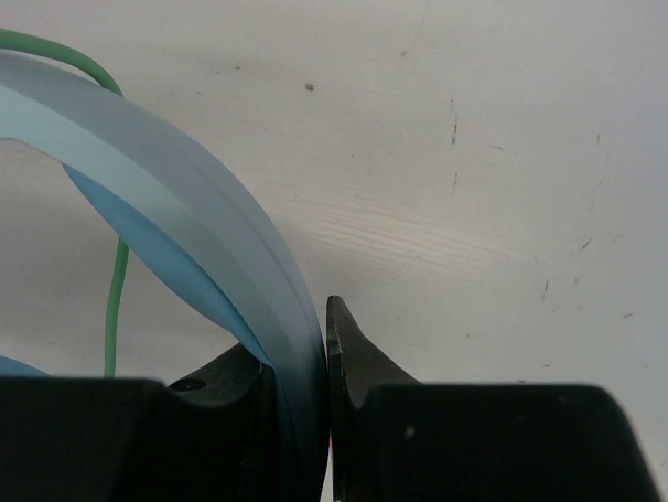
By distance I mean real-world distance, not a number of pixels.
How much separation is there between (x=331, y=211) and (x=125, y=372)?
7.77 inches

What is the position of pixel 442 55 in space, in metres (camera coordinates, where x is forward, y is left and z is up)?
(0.319, -0.080, 0.144)

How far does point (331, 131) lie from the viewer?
0.32 m

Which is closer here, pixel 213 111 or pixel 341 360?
pixel 341 360

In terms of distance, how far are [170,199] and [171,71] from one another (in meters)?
0.29

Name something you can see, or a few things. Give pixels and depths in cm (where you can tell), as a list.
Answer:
- green strand (115,297)
- headband (198,198): 8.1 cm

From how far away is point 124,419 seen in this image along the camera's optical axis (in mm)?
32

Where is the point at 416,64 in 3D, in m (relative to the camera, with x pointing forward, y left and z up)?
(0.319, -0.060, 0.137)

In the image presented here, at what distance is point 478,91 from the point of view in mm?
318

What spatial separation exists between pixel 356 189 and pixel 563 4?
20.3 centimetres

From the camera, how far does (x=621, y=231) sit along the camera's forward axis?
315mm

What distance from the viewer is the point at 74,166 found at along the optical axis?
7.4cm

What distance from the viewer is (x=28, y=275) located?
324mm

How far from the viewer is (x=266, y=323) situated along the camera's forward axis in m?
0.09

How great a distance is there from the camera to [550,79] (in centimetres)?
31.7

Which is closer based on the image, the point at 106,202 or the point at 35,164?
the point at 106,202

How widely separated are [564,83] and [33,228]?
0.41 meters
